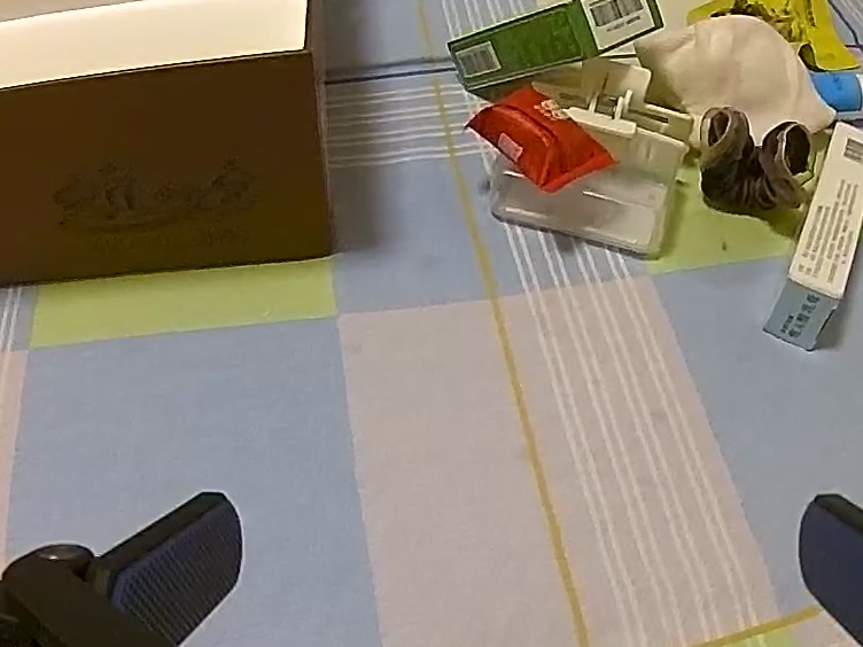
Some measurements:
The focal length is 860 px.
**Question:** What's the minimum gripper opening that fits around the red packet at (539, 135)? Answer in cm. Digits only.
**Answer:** 3.3

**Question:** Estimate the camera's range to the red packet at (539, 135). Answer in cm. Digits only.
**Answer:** 36.7

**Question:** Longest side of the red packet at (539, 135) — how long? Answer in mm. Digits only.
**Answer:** 52

